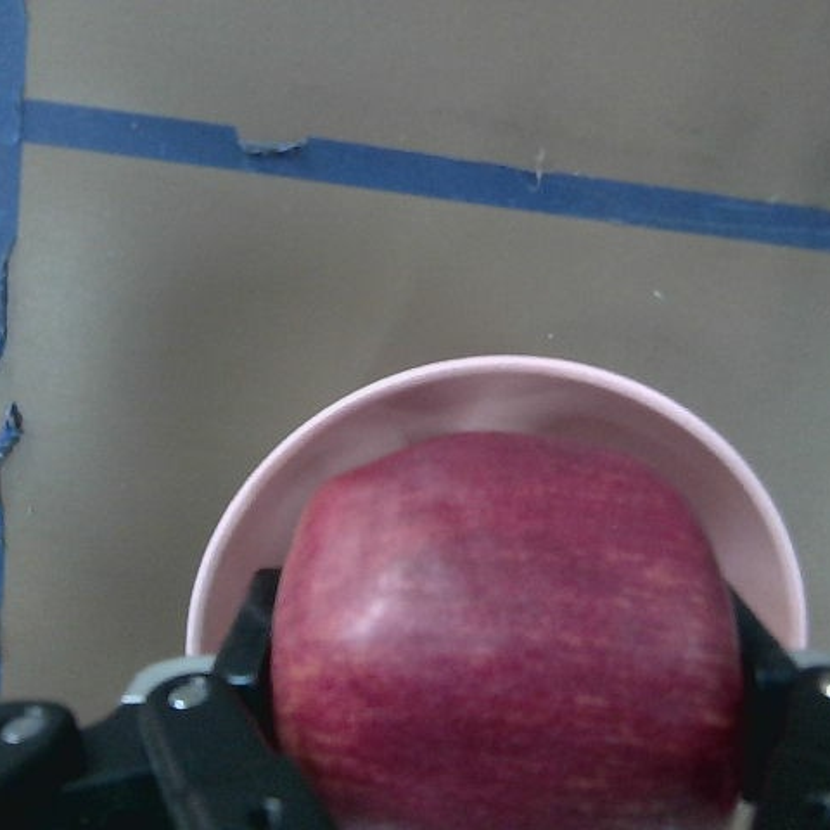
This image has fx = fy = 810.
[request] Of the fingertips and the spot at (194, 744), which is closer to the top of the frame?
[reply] the fingertips
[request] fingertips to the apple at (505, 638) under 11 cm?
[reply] yes
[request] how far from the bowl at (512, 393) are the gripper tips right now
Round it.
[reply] 5 cm
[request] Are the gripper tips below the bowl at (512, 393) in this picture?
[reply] yes
